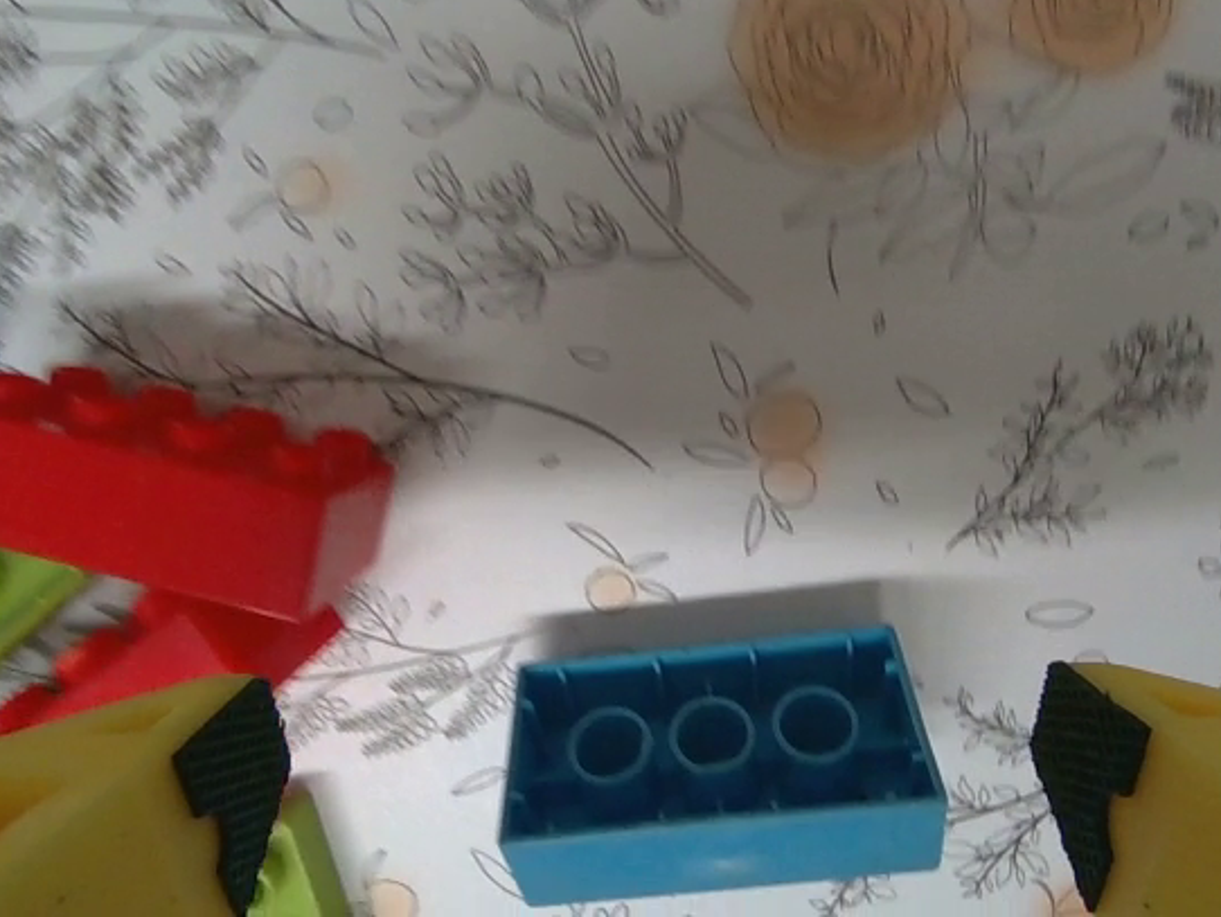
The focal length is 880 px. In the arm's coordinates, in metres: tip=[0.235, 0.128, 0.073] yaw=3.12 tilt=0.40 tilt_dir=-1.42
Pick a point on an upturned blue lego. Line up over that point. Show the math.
Upturned blue lego: at (710, 764)
Going straight down, the gripper lands at: (679, 562)
Error right in the image ≈ 0.005 m
Error up in the image ≈ -0.029 m
Image right, in the arm's axes = (cos(yaw), sin(yaw)) = (cos(3.12), sin(3.12)) = (-1.000, 0.022)
Image up, in the arm's axes = (-sin(yaw), cos(yaw)) = (-0.022, -1.000)
Move = error right * image right + error up * image up = 0.005 * (-1.000, 0.022) + (-0.029) * (-0.022, -1.000) = (-0.004, 0.029) m
Goal = tip + move = (0.235, 0.128) + (-0.004, 0.029) = (0.231, 0.157) m
Distance to move = sqrt((-0.004)^2 + 0.029^2) = 0.029 m
Lined up already (within 0.02 m)? 0.029 >= 0.02, so no
